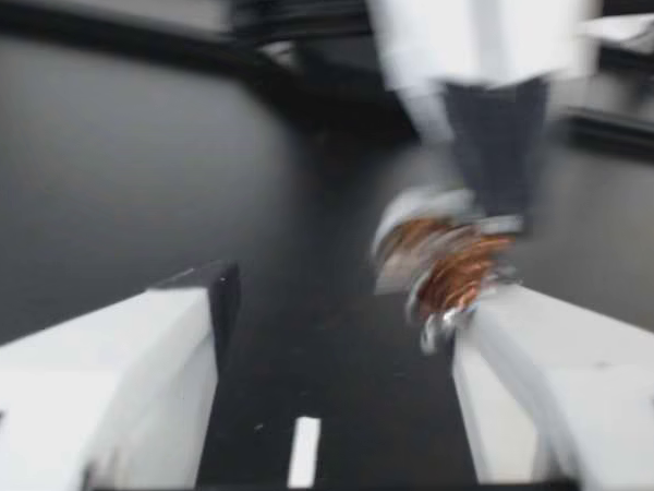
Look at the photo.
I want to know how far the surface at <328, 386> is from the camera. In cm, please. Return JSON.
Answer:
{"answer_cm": 35.0}
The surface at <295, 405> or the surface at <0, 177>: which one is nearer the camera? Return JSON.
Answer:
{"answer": "surface at <295, 405>"}
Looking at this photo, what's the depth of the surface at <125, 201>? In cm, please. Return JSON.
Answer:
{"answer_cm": 43.2}
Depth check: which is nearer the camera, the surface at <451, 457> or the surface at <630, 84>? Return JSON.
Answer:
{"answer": "surface at <451, 457>"}
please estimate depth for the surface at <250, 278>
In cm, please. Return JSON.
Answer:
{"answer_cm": 39.8}
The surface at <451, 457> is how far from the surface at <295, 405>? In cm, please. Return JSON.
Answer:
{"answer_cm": 7.8}
